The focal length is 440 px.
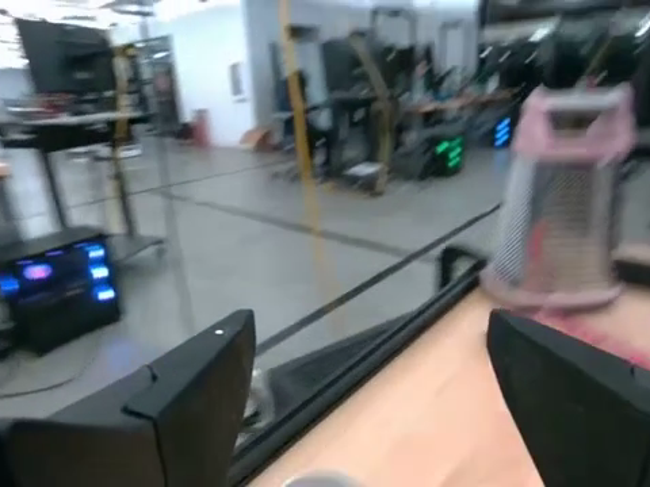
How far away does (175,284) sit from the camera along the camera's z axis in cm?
262.1

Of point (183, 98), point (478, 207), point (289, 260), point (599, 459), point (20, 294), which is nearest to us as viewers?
point (599, 459)

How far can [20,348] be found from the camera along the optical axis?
6.617 ft

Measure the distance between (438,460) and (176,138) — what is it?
6.957 meters

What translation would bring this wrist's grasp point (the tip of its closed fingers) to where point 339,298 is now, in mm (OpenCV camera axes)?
(67, 277, 2271)

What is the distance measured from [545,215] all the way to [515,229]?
3.7 cm

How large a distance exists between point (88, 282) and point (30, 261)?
26.9 cm

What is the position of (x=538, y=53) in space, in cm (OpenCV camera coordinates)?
(243.0, -216.8, 495.1)

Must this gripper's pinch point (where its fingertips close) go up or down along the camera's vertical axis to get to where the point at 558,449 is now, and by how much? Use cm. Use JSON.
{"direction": "down", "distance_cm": 1.8}

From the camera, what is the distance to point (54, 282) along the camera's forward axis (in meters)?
1.989

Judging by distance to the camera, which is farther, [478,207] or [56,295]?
[478,207]

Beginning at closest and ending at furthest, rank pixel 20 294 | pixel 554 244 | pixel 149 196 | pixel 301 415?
pixel 301 415
pixel 554 244
pixel 20 294
pixel 149 196

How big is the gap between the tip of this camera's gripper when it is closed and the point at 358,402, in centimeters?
32.2

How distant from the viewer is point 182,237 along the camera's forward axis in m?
3.408

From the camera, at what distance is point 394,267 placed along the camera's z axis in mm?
2724

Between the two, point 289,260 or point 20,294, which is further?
point 289,260

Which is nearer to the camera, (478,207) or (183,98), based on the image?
(478,207)

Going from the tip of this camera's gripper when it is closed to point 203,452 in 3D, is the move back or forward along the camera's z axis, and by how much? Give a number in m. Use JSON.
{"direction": "back", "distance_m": 0.034}

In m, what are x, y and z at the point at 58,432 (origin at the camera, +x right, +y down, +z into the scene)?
(-0.025, 0.018, 0.041)

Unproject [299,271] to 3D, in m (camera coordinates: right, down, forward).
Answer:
(-0.155, 0.173, 2.745)

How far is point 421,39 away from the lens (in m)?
5.222

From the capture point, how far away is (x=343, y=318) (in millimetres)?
2185

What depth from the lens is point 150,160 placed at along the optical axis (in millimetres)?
6005

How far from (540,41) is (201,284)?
4654 millimetres

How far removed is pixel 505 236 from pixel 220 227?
322.9 cm

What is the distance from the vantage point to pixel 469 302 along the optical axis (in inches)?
22.51

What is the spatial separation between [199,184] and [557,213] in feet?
16.139
